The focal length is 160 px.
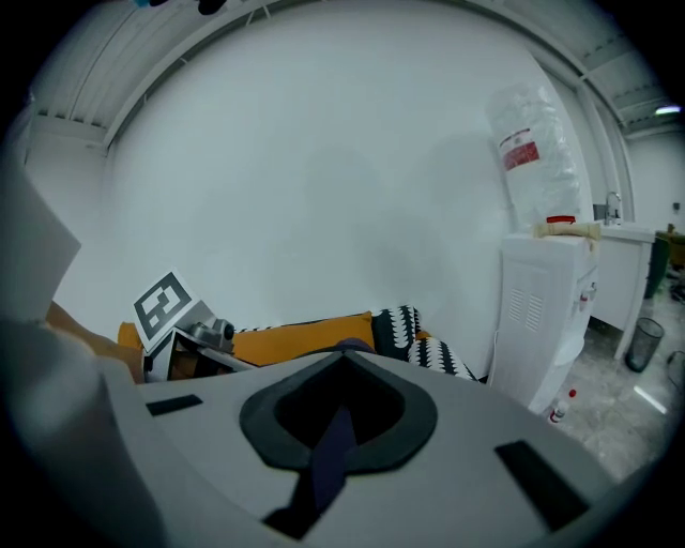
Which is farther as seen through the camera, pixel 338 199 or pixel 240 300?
pixel 240 300

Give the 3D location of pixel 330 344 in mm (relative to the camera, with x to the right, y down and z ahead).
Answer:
(-43, 213, 446)

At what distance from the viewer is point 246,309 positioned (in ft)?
2.02

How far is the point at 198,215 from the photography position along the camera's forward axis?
1.822 feet

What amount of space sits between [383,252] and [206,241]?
74.1cm

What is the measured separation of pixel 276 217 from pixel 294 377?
1.878ft

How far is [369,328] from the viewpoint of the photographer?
463 millimetres

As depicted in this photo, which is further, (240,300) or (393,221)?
(240,300)

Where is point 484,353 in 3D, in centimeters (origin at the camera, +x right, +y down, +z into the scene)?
(66.3, 39.4, 57.7)

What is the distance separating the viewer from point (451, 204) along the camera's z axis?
0.49 meters

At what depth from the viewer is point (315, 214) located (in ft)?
1.74

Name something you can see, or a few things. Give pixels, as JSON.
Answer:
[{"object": "navy strap", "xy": [333, 442]}]

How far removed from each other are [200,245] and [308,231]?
523mm

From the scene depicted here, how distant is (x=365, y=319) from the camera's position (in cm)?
47.6

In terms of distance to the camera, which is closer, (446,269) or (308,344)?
(308,344)

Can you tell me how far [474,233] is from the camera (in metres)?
0.49

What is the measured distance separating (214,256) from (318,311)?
0.51 m

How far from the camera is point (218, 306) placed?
62.7 cm
